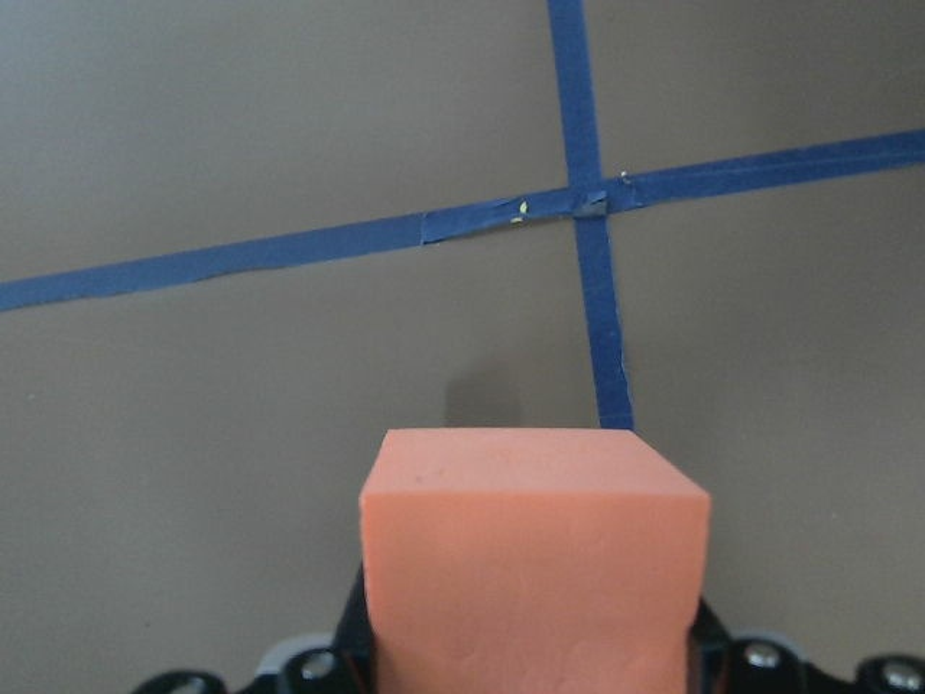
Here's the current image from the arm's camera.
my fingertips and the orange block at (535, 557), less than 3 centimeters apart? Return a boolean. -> false
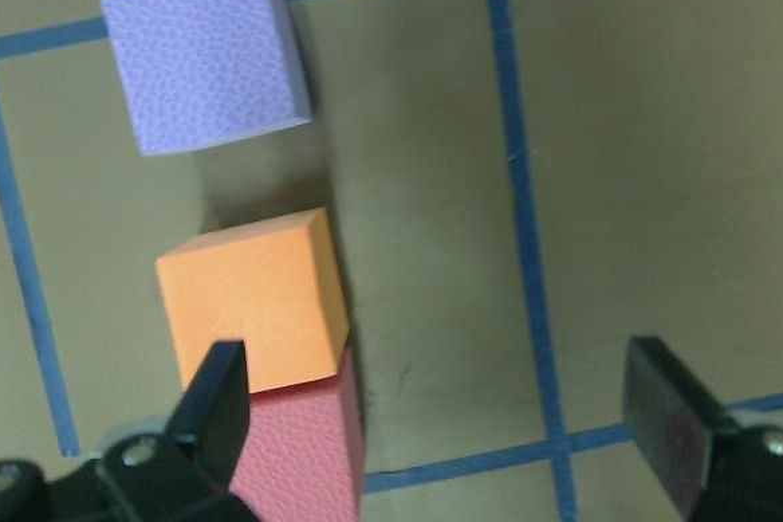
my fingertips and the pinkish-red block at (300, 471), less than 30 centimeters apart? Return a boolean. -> true
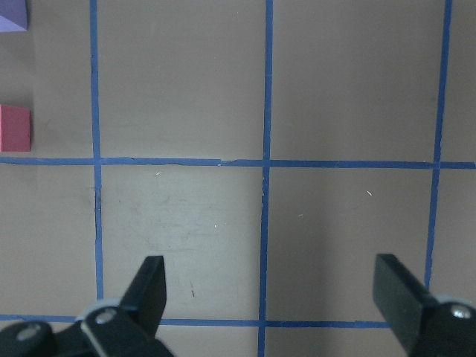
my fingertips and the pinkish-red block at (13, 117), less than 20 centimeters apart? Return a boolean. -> false
